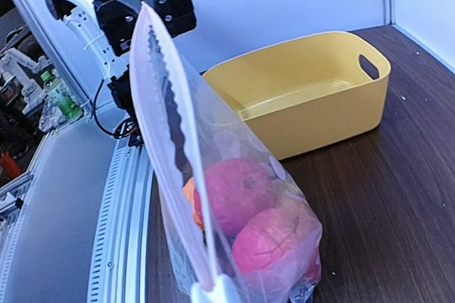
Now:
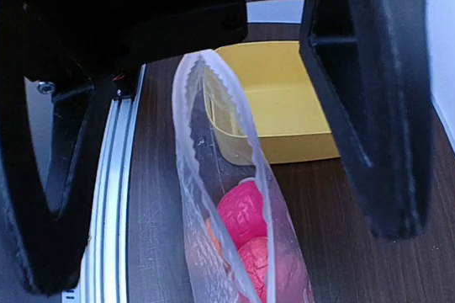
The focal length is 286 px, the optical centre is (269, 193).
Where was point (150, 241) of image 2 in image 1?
[167, 258]
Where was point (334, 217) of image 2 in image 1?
[364, 194]
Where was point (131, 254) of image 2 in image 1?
[150, 274]
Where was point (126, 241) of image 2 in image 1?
[145, 262]
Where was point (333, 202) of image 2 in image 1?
[359, 179]
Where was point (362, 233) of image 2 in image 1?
[401, 204]
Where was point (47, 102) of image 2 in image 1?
[79, 162]
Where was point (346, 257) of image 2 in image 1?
[387, 233]
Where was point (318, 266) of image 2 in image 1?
[355, 250]
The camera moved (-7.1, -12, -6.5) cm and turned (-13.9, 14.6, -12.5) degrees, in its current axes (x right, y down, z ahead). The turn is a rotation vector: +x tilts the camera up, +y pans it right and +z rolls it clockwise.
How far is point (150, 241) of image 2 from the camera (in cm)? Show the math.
In image 1: (167, 258)
Lens distortion: too large to triangulate
Depth by eye ≈ 43.3 cm
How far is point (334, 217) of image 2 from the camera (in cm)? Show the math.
In image 1: (364, 194)
Lens distortion: small
With the camera's turn undone = (364, 194) rotated by (13.9, -14.6, 12.5) degrees = (294, 138)
Shift in y = 138 − 217 = -79 px
Pixels from centre = 138 − 193 = -55 px
Depth = (focal length × move down − pixels from centre × move ahead) ÷ shift = (286 × (-12) − (-55) × (-6.5)) ÷ (-79) = (-3432 − 357.5) ÷ (-79) = -3789.5 ÷ (-79) = 48.0 cm
